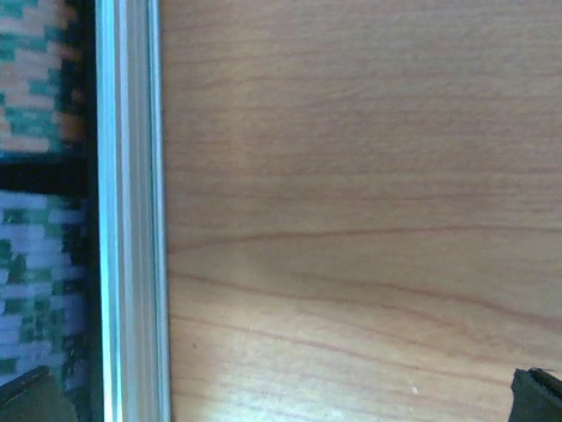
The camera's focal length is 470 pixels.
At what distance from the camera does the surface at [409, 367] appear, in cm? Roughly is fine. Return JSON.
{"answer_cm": 13}
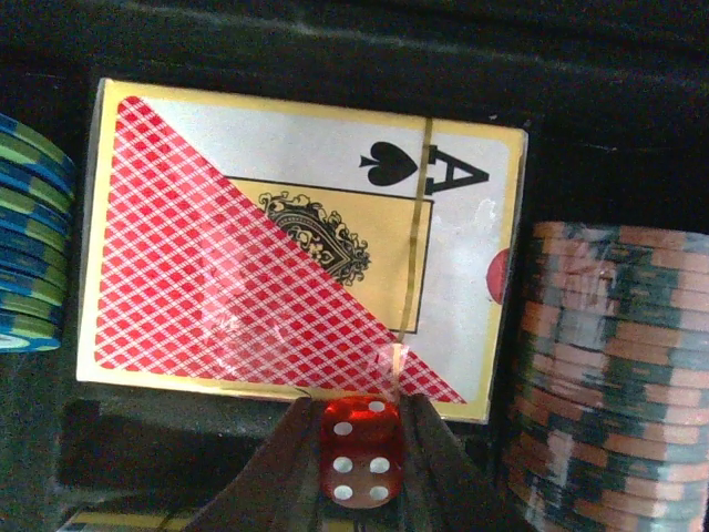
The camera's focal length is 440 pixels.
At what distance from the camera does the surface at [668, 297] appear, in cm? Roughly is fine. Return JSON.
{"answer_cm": 8}
